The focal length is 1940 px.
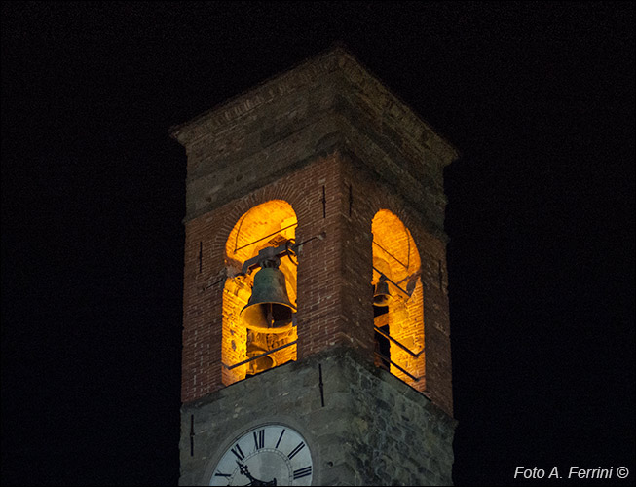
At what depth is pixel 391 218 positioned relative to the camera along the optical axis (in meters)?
31.8

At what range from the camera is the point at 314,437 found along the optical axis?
28.2 meters

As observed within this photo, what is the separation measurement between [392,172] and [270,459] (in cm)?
582

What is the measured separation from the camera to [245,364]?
30.9 meters

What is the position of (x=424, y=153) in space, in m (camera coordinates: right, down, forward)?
(1.81, -1.53, 33.06)

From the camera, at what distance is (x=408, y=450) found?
95.8ft

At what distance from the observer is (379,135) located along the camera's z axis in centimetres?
3198

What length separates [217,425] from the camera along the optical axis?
96.9ft

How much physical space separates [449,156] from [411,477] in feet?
22.6

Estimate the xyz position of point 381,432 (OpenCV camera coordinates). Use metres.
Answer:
(0.94, 2.80, 28.77)

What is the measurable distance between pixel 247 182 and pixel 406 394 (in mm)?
4633

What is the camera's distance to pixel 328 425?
28.2 meters

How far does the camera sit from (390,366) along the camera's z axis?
102 feet

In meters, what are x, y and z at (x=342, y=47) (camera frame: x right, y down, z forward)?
(0.40, -3.19, 31.56)

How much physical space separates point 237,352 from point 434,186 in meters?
4.78

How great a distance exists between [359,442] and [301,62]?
7040mm

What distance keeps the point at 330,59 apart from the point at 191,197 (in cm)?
331

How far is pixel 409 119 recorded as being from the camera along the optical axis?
32781 mm

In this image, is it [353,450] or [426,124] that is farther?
[426,124]
